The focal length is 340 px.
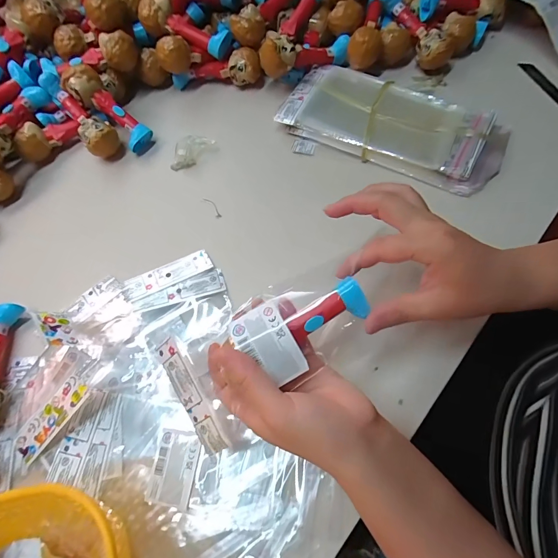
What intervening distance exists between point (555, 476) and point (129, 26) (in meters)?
0.702

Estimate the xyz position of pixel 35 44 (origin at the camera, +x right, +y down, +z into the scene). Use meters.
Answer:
(-0.350, -0.337, 0.488)

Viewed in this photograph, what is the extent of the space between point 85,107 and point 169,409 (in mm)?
401

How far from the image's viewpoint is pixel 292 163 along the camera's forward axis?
445mm

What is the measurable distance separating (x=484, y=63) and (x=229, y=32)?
1.177 feet

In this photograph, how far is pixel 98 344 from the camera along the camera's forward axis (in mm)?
348

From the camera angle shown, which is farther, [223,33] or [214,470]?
[223,33]

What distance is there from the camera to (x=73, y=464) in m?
0.308

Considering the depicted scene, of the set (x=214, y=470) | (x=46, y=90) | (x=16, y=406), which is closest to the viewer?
(x=214, y=470)

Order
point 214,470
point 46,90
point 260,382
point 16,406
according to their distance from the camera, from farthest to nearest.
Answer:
point 46,90 → point 16,406 → point 214,470 → point 260,382

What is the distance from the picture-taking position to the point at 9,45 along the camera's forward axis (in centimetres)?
45.2

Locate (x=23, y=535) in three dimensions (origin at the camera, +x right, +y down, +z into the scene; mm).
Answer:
(-204, 205, 271)

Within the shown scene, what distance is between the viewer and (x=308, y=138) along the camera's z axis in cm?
44.2

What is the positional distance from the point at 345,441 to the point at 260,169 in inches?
13.69

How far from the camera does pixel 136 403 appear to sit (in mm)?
325

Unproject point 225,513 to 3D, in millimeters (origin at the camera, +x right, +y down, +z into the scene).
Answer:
(-45, 198, 287)

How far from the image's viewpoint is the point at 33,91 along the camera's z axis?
442mm

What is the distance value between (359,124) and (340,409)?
0.358 metres

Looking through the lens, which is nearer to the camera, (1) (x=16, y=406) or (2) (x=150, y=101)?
(1) (x=16, y=406)

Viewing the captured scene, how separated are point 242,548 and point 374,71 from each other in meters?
0.573

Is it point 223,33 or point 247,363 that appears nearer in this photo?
point 247,363

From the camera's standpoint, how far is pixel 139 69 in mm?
486

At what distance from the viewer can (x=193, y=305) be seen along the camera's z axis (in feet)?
1.192
